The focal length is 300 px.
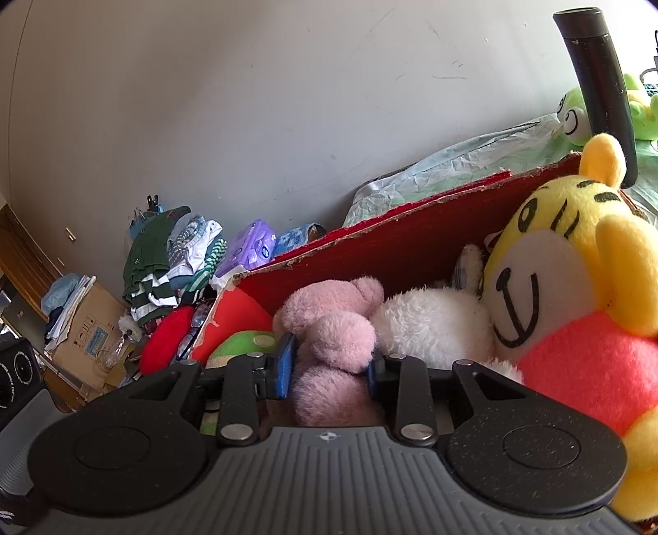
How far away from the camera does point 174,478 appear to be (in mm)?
39

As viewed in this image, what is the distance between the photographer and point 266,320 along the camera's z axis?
0.291m

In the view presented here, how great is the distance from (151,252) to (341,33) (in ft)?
1.905

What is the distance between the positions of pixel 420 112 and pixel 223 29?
42.0cm

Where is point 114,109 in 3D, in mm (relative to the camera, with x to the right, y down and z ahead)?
(-604, -442, 620)

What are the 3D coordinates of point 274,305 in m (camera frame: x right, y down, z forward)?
(-0.051, 0.036, 0.282)

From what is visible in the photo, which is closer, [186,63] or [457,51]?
[457,51]

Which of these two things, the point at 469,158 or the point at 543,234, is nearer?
the point at 543,234

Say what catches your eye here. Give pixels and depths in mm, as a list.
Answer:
- soft pink plush toy [337, 342]: 104 mm
- red cardboard box [411, 243]: 198 mm
- white fluffy toy [436, 325]: 119 mm
- green plush [237, 344]: 184 mm
- big yellow tiger toy [576, 288]: 86 mm

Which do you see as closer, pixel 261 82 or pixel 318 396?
pixel 318 396

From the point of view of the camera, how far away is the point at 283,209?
2.407 ft

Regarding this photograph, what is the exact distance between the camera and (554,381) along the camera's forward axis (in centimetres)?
8.0

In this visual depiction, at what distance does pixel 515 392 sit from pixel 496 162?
0.428 m

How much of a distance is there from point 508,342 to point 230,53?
2.127ft

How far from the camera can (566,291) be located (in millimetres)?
90

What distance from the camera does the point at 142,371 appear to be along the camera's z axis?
0.508 m

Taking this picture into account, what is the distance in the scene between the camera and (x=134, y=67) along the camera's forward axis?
522 mm

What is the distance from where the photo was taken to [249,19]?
1.391 feet
